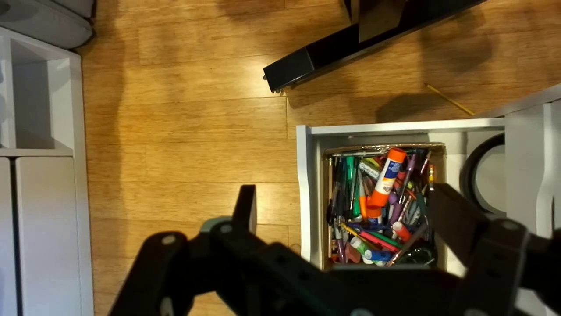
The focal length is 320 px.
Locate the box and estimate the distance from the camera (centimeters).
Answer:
(441, 176), 53.4 centimeters

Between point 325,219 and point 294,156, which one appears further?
point 294,156

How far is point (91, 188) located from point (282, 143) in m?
0.78

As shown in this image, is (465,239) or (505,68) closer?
(465,239)

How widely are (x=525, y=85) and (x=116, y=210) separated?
139.0 centimetres

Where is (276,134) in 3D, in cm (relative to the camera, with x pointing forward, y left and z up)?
(106.1, 2.1, 8.2)

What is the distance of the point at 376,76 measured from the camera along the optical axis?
0.97 m

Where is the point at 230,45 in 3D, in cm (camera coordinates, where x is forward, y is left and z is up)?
(110.1, 18.1, 39.1)

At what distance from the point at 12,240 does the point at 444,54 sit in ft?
4.65

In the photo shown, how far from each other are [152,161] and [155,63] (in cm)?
35.8

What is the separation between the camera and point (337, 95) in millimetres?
1000

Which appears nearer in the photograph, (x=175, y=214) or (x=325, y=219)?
(x=325, y=219)

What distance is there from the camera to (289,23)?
41.21 inches

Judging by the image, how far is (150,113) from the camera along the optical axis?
1.18m

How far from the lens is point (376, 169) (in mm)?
567

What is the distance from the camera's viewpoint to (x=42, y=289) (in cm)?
107.2

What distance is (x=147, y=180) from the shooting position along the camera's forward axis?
3.902 ft

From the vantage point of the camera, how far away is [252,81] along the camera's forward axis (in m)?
1.08

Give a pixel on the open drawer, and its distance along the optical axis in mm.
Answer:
(394, 128), 517 mm
